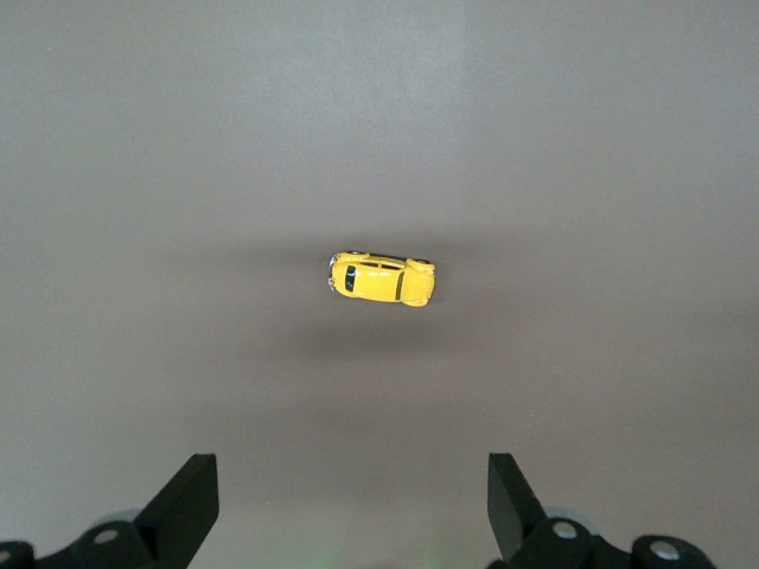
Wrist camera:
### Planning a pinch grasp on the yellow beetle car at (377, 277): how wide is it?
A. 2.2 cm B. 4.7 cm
B

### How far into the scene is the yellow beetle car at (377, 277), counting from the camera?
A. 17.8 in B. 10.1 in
A

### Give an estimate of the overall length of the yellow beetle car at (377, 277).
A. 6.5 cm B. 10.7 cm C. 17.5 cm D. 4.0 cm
B

